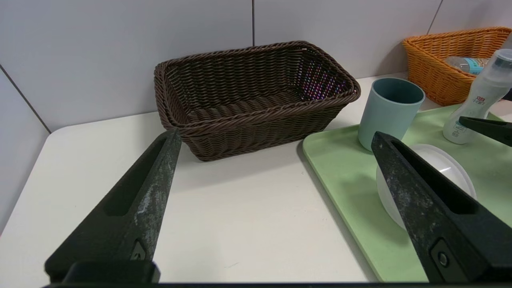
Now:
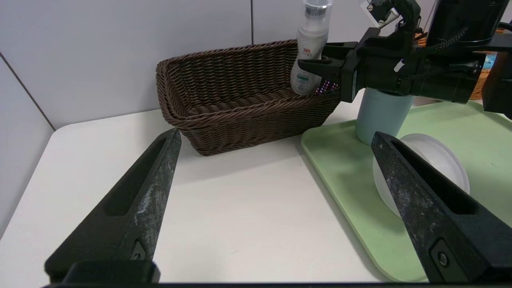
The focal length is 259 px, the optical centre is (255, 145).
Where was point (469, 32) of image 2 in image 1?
moved
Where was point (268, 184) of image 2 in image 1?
[269, 192]
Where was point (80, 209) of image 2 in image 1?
[76, 216]
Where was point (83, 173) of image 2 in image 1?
[80, 179]
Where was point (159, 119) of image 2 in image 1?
[157, 122]
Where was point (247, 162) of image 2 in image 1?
[248, 168]
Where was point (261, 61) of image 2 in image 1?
[263, 63]
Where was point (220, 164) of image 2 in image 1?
[220, 170]
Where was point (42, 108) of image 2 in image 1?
[37, 110]
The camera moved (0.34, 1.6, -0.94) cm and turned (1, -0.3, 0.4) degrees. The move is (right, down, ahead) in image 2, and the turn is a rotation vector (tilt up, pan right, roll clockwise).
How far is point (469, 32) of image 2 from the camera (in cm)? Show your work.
Same point in image 1: it moved, so can't triangulate
Depth ≈ 25.6 cm
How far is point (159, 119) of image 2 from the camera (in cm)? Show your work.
Same point in image 1: (157, 122)
Lens distortion: small
Without the rotation = (157, 122) rotated by (-1, 0.3, -0.4) degrees = (159, 127)
Parallax in y = 127 - 119 = 8 px, too small to triangulate
Depth ≈ 50.4 cm
